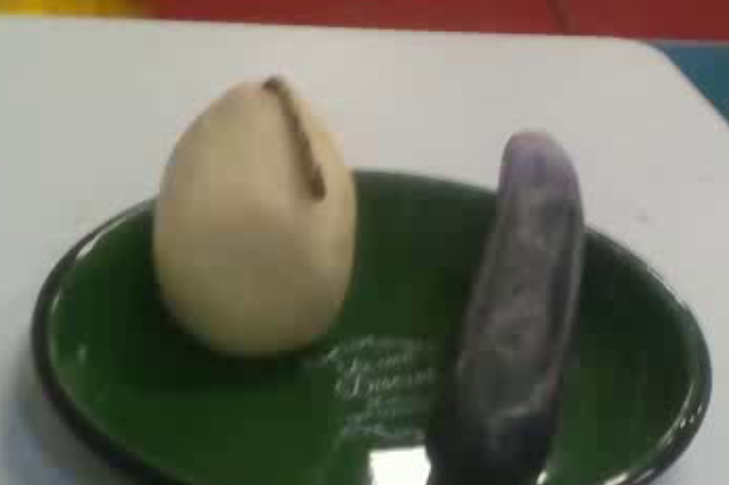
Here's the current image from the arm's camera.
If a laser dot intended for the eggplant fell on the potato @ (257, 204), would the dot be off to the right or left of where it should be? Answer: left
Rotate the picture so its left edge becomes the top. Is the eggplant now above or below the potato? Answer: below
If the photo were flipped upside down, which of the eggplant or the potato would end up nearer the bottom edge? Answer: the potato
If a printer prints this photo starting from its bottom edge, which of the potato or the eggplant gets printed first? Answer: the eggplant
